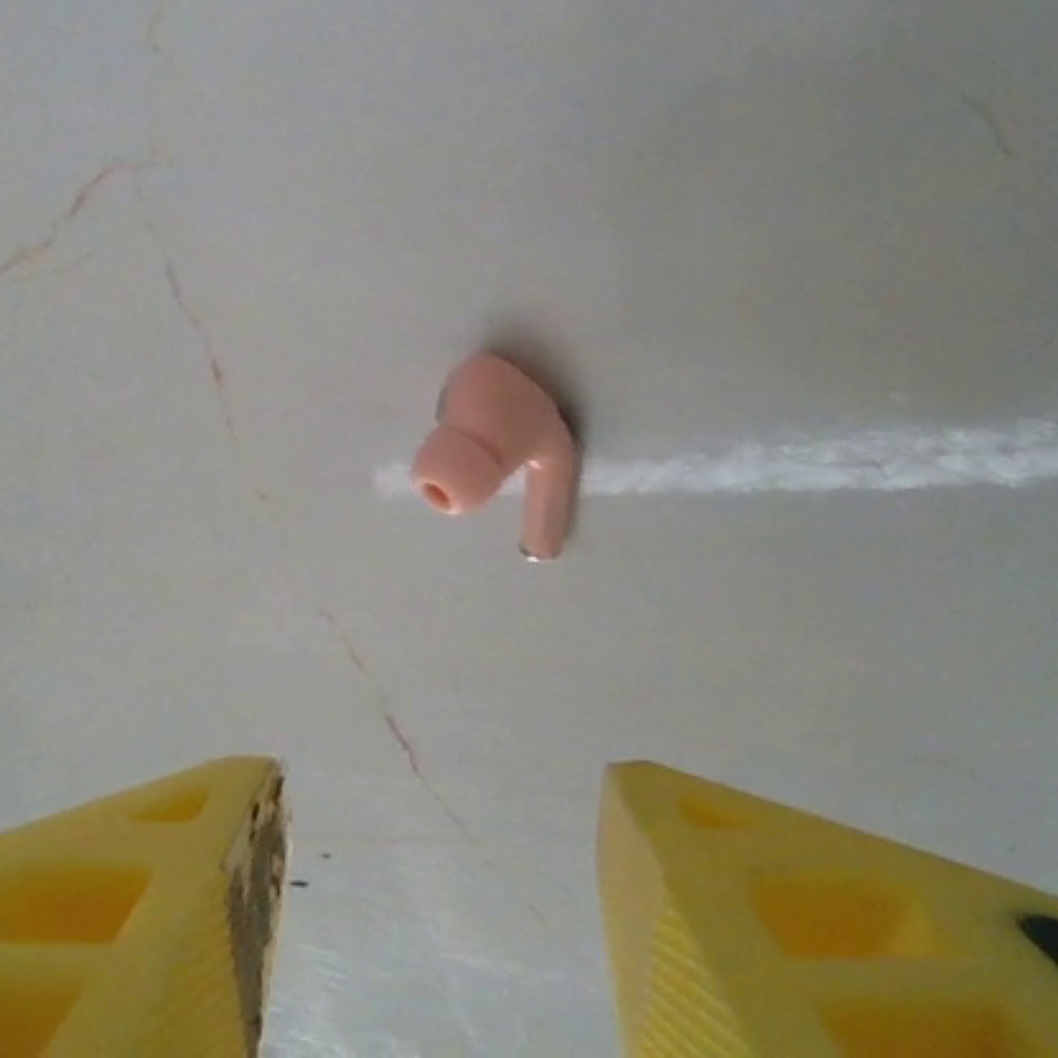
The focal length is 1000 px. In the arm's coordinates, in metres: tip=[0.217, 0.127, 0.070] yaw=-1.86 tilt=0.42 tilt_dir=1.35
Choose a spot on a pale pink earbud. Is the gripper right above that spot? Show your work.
Pale pink earbud: pixel (502, 423)
Going straight down, the gripper lands at: (615, 498)
Offset right in the picture ≈ -0.014 m
Offset up in the picture ≈ 0.015 m
Picture right, in the arm's axes = (cos(yaw), sin(yaw)) = (cos(-1.86), sin(-1.86)) = (-0.285, -0.958)
Picture up, in the arm's axes = (-sin(yaw), cos(yaw)) = (0.958, -0.285)
Move = offset right × picture right + offset up × picture up = -0.014 × (-0.285, -0.958) + 0.015 × (0.958, -0.285) = (0.018, 0.009) m
New position = tip + move = (0.217, 0.127) + (0.018, 0.009) = (0.235, 0.136) m
Distance to move = √(0.018² + 0.009²) = 0.02012 m
Lined up (within 0.02 m)? 0.02012 ≥ 0.02, so no
